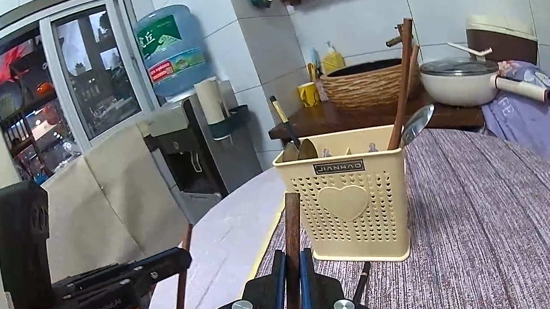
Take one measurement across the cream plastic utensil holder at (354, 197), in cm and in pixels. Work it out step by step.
Actual span ≈ 16.6 cm
Edge pixels: (334, 133), (351, 260)
Apparent span = sqrt((351 - 334)^2 + (260 - 133)^2) = 128 px
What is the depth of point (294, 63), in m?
1.175
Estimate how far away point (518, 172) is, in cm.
34.3
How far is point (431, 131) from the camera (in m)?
0.582
